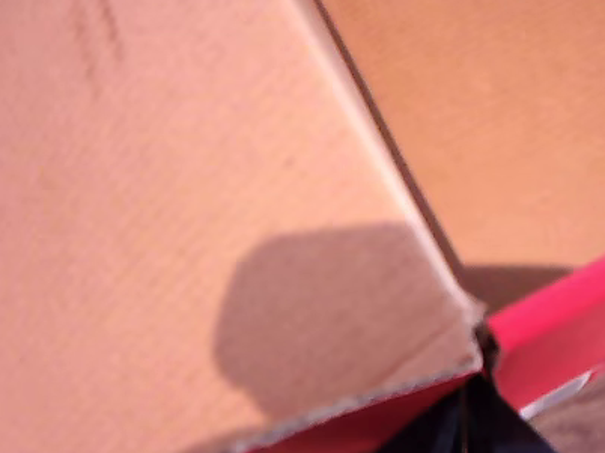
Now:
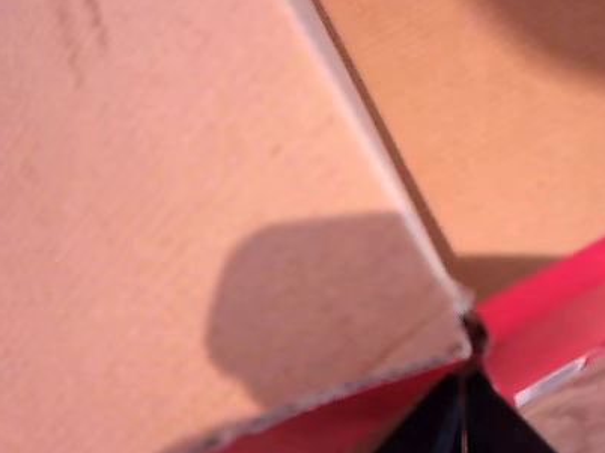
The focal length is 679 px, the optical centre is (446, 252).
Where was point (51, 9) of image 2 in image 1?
[69, 24]
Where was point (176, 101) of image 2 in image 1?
[191, 114]
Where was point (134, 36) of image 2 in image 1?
[151, 51]
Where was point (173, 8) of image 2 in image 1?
[190, 23]
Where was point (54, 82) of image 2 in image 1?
[70, 94]
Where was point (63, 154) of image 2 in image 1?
[78, 165]
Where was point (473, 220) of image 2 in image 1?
[478, 235]
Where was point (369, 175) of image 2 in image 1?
[381, 186]
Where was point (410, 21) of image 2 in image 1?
[417, 40]
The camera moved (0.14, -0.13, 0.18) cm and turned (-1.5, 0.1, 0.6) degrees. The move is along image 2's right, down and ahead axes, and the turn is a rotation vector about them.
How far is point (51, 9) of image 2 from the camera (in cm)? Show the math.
Match in image 1: (69, 24)
Lens distortion: small
Without the rotation = (69, 24) rotated by (1.5, -0.1, -0.6) degrees = (62, 8)
Disparity in x = 62 − 51 = 11 px
Pixels from centre = 62 − 446 = -384 px
Depth = (focal length × move right − pixels from centre × move ahead) ÷ disparity = (679 × 0.14 − (-384) × 0.18) ÷ 11 = (95.06 − (-69.12)) ÷ 11 = 164.18 ÷ 11 = 14.9 cm
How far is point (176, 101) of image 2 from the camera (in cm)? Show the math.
Match in image 1: (191, 114)
Lens distortion: small
Without the rotation = (191, 114) rotated by (1.5, -0.1, -0.6) degrees = (187, 98)
Disparity in x = 187 − 176 = 11 px
Pixels from centre = 187 − 446 = -259 px
Depth = (focal length × move right − pixels from centre × move ahead) ÷ disparity = (679 × 0.14 − (-259) × 0.18) ÷ 11 = (95.06 − (-46.62)) ÷ 11 = 141.68 ÷ 11 = 12.9 cm
